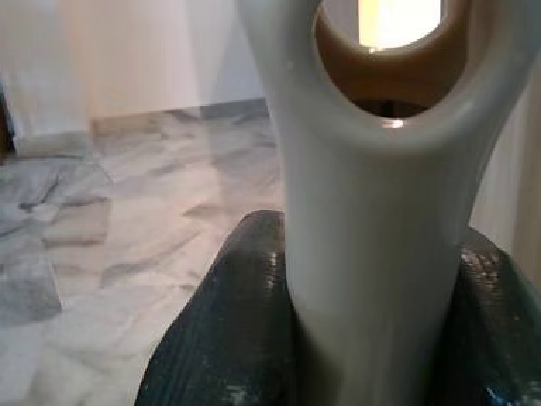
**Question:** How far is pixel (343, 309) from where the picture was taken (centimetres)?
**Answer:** Close to 6.4 cm.

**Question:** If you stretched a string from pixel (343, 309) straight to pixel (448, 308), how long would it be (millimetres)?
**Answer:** The distance is about 16 mm.

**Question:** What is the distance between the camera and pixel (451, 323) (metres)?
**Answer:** That's 0.072 m.

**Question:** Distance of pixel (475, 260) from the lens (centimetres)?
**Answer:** Its depth is about 7.6 cm.

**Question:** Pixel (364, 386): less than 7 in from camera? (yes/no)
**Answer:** yes

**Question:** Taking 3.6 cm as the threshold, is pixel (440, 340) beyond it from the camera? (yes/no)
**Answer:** yes

